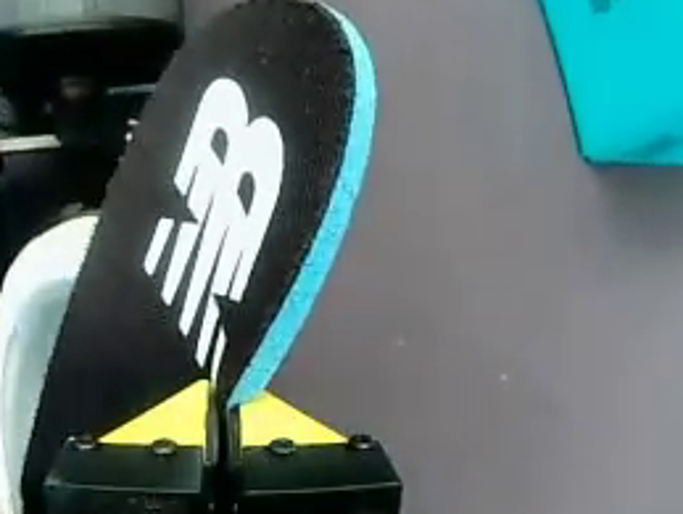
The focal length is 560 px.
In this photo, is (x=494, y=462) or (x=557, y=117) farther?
(x=557, y=117)

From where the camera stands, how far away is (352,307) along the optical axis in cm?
27.4

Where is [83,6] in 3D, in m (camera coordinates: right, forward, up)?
(-0.062, 0.115, 0.061)

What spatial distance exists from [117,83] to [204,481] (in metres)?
0.146

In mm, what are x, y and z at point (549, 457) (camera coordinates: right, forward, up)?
(127, 301, -120)

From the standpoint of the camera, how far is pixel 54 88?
0.164 meters

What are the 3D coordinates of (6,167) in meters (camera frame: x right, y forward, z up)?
(-0.155, 0.223, 0.039)

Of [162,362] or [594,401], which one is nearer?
[162,362]

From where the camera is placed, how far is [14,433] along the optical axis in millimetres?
145

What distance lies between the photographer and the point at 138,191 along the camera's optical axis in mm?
121

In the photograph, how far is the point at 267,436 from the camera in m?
0.095

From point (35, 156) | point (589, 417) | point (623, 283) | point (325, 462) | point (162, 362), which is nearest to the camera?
point (325, 462)

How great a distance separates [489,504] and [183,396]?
0.800ft

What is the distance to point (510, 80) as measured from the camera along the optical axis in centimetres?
33.3

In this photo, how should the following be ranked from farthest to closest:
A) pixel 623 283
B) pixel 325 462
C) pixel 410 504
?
pixel 623 283 → pixel 410 504 → pixel 325 462

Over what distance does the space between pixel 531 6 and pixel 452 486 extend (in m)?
0.314

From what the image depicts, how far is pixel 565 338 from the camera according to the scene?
1.035ft

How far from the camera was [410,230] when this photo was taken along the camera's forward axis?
0.956ft

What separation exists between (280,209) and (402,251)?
0.189 meters

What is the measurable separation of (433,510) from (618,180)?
243 millimetres

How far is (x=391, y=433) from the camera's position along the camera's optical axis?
271 millimetres

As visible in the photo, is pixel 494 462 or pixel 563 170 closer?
pixel 494 462

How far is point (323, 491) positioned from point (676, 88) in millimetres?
289
